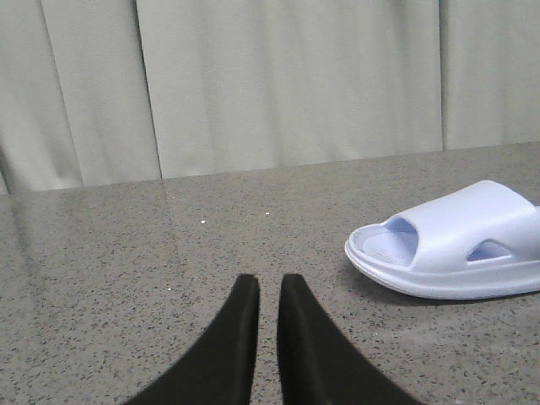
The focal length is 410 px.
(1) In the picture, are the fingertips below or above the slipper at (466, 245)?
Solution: below
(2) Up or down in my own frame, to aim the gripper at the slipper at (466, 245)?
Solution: down
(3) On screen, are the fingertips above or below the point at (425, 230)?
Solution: below
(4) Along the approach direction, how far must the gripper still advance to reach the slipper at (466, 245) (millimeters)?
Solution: 147 mm
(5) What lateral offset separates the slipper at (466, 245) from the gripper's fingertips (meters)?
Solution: 0.132 m right
